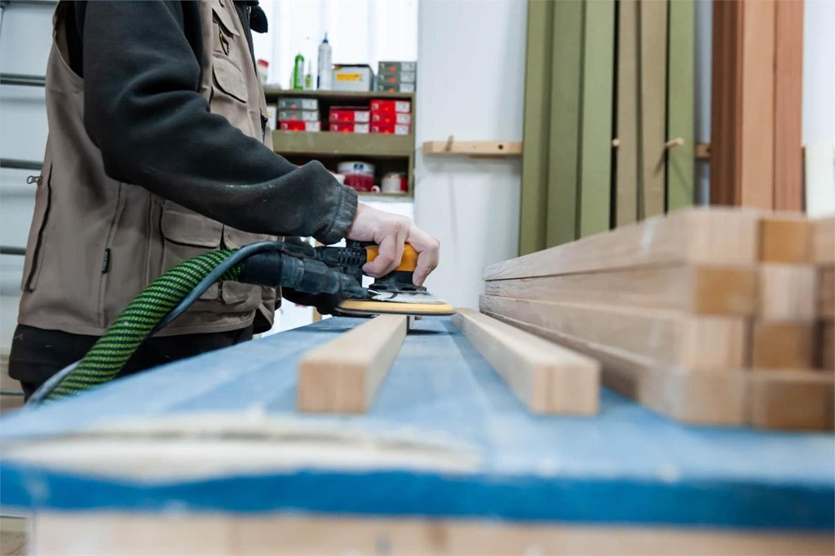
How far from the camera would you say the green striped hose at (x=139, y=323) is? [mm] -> About 1054 mm.
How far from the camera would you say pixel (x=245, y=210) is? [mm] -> About 1237 mm.
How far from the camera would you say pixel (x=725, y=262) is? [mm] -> About 723 mm.
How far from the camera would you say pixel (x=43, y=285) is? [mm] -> About 1382 mm.
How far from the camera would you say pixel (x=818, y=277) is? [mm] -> About 727 mm.
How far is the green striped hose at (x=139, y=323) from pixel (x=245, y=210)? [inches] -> About 11.1 in.
